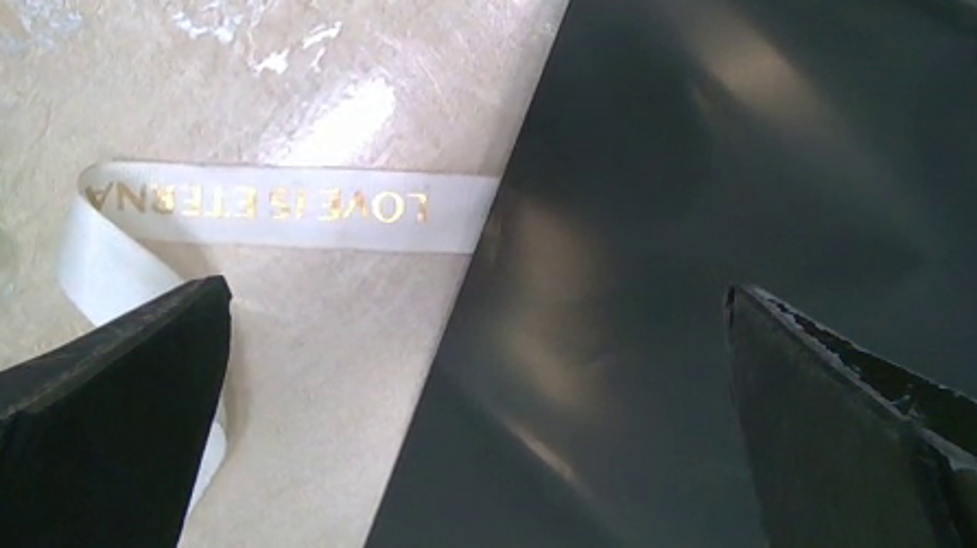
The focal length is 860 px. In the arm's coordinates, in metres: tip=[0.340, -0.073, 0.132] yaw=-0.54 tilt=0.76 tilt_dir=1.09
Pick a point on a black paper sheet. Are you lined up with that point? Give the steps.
Black paper sheet: pixel (809, 92)
Spot straight below the gripper: (510, 208)
Gap right in the image ≈ 0.090 m
Gap up in the image ≈ 0.036 m
Image right, in the arm's axes = (cos(yaw), sin(yaw)) = (cos(-0.54), sin(-0.54)) = (0.858, -0.514)
Image up, in the arm's axes = (-sin(yaw), cos(yaw)) = (0.514, 0.858)
Move = gap right * image right + gap up * image up = 0.090 * (0.858, -0.514) + 0.036 * (0.514, 0.858) = (0.096, -0.015) m
Goal = tip + move = (0.340, -0.073) + (0.096, -0.015) = (0.436, -0.088) m
Length of the move = sqrt(0.096^2 + (-0.015)^2) = 0.097 m
Lined up (within 0.02 m)? 0.097 >= 0.02, so no
